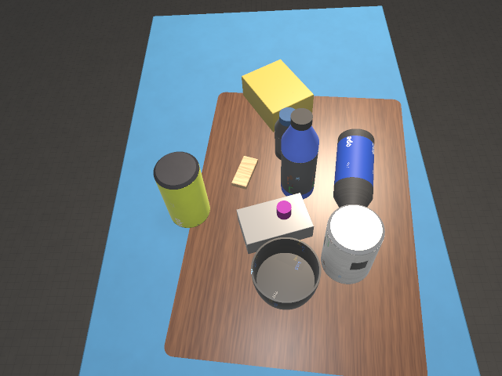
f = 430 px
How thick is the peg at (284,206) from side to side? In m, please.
0.02
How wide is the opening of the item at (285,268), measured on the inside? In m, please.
0.09
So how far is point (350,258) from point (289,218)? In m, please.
0.13
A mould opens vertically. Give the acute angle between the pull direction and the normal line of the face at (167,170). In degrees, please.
0
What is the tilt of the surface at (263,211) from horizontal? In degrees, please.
0
